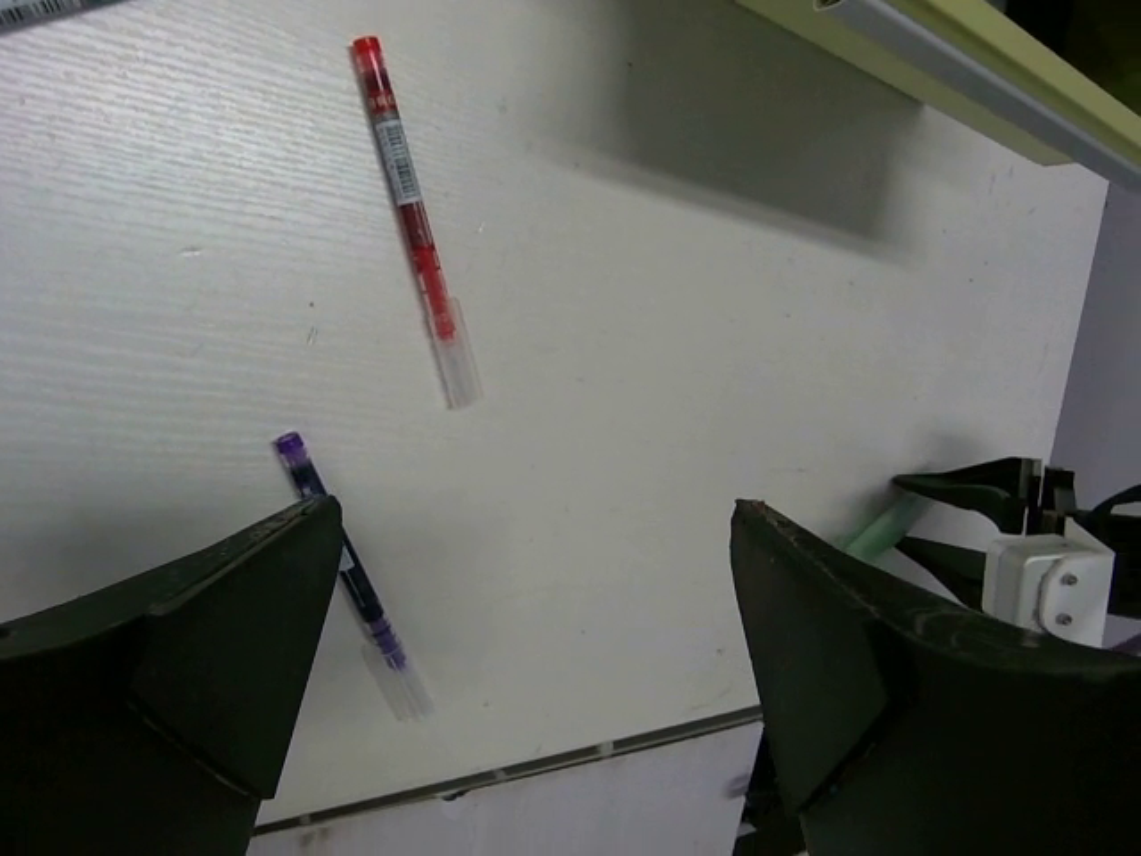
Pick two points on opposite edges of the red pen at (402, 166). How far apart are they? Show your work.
Actual size: about 14.2 cm
Edges: (367, 38), (467, 403)
Size in the image = sqrt((467 - 367)^2 + (403 - 38)^2) = 378 px
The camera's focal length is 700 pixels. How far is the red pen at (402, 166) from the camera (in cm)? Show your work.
Depth = focal length * actual size / size in the image = 700 * 14.2 / 378 = 26.3 cm
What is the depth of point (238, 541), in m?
0.114
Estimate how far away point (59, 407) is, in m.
0.225
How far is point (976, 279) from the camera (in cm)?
50.2
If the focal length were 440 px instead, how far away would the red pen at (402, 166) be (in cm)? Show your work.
Depth = focal length * actual size / size in the image = 440 * 14.2 / 378 = 16.5 cm
